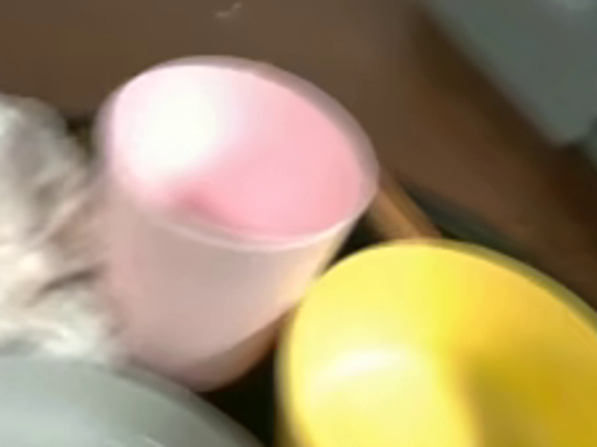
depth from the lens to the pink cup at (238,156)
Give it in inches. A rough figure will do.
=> 11 inches.
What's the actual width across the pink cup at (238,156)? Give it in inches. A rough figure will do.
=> 3 inches.
